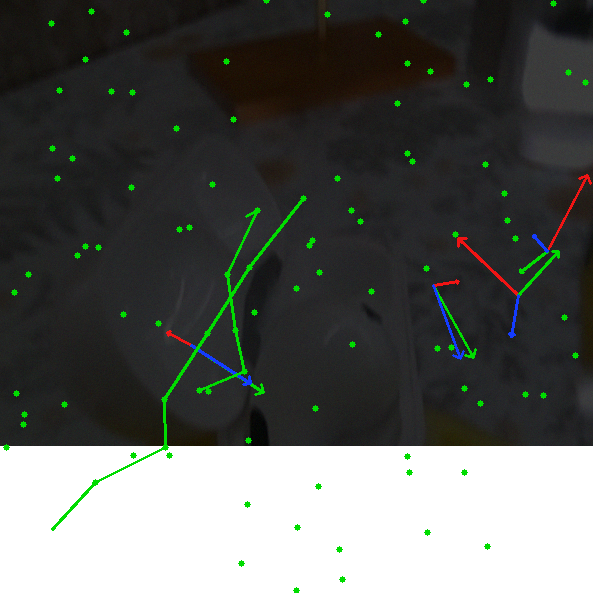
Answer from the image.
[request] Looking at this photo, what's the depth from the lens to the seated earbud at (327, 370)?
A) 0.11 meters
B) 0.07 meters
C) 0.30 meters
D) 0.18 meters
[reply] B
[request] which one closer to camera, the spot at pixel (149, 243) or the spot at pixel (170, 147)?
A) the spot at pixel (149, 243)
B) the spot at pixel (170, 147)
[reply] A
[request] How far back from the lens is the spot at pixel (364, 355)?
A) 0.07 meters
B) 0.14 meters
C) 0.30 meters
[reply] A
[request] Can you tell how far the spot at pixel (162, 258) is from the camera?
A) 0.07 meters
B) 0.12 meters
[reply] A
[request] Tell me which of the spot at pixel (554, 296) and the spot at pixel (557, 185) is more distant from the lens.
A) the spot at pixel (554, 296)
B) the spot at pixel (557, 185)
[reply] B
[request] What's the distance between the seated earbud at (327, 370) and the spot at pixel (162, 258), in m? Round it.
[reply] 0.02 meters
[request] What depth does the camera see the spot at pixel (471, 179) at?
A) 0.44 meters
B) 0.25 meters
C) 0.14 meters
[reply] A
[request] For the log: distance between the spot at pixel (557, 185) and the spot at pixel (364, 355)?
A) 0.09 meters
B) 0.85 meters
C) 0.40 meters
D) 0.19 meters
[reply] C
